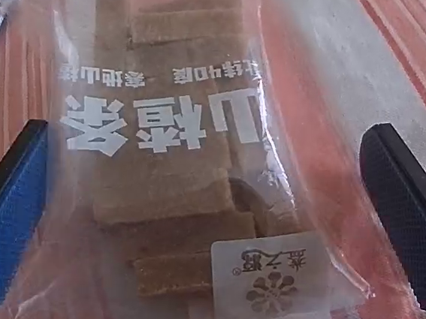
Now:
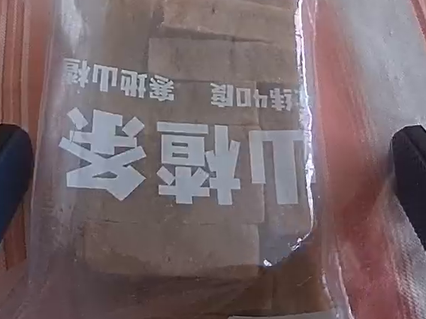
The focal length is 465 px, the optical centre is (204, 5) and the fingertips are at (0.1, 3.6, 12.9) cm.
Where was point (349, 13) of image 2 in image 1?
[295, 8]
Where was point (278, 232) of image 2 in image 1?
[246, 167]
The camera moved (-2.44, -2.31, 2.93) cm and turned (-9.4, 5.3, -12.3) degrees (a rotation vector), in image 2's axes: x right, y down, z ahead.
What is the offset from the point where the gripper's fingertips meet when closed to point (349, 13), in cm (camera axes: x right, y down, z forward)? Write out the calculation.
Match in image 1: (295, 8)
Lens distortion: small
Corrected for the turn = (295, 8) rotated by (9.4, -5.3, 12.3) degrees = (257, -53)
Parallax in x = 257 - 349 = -92 px
Pixels from centre = 257 - 204 = 53 px
Depth = (focal length * move right - pixels from centre * move ahead) / parallax = (465 * (-2.44) - 53 * 2.93) / (-92) = (-1134.6 - 155.29) / (-92) = -1289.89 / (-92) = 14.0 cm
Right of the camera ≈ 4.5 cm
Down from the camera ≈ 0.3 cm
From the fingertips = (right, down, depth) - fingertips = (4.5, 0.3, 14.0) - (0.1, 3.6, 12.9) = (4.4, -3.3, 1.1) cm
Would the fingertips close on that exact spot? no
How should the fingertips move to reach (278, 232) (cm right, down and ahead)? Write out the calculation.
Match in image 1: (246, 167)
Lens distortion: noticeable, but triangulation still works here
Corrected for the turn = (246, 167) rotated by (9.4, -5.3, 12.3) degrees = (176, 86)
Parallax in y = 86 - 232 = -146 px
Pixels from centre = 86 - 5 = 81 px
Depth = (focal length * move down - pixels from centre * move ahead) / parallax = (465 * (-2.31) - 81 * 2.93) / (-146) = (-1074.15 - 237.33) / (-146) = -1311.48 / (-146) = 9.0 cm
Right of the camera ≈ 1.6 cm
Down from the camera ≈ 4.8 cm
From the fingertips = (right, down, depth) - fingertips = (1.6, 4.8, 9.0) - (0.1, 3.6, 12.9) = (1.5, 1.2, -3.9) cm
Would the fingertips close on that exact spot? maybe
